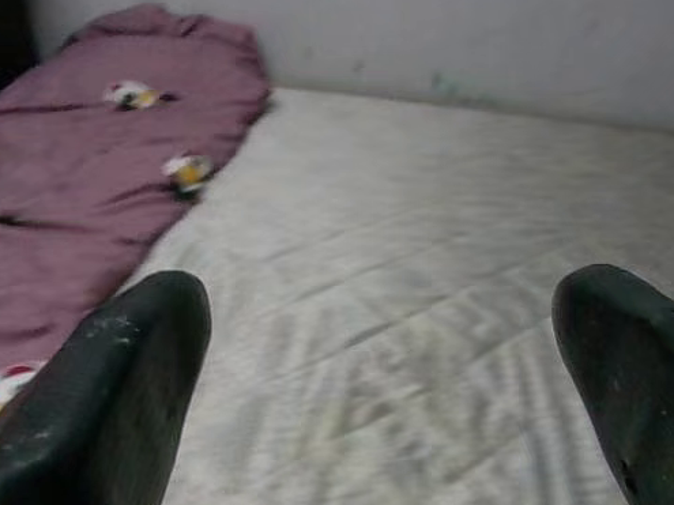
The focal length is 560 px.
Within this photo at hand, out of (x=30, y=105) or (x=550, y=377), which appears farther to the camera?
(x=30, y=105)

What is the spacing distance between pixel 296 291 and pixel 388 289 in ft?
0.384

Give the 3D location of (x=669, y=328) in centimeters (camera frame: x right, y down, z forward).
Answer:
(4.3, 1.0, 7.1)

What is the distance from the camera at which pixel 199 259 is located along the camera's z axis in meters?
0.740

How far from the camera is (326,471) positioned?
0.488 meters

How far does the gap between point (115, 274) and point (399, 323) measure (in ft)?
1.130

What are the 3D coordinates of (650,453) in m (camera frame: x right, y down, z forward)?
(0.042, 0.027, 0.073)

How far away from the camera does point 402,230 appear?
827 millimetres

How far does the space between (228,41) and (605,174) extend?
32.36 inches

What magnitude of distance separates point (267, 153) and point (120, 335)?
3.166ft

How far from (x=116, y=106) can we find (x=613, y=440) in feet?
3.647

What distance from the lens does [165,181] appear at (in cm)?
85.0

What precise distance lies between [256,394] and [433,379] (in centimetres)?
18.5

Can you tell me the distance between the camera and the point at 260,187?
908mm

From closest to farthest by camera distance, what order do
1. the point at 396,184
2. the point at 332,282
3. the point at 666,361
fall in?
the point at 666,361 < the point at 332,282 < the point at 396,184

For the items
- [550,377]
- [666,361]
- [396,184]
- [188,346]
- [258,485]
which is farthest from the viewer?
[396,184]

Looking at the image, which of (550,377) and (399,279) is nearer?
(550,377)

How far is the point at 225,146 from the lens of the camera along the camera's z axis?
0.992m

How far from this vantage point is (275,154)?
101.0 centimetres

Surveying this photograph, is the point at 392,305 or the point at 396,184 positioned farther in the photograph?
the point at 396,184

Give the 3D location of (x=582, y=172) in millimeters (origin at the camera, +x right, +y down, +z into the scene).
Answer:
(458, -150, 1036)

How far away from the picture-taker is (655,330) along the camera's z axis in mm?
72

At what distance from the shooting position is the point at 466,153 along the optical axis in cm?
107.3
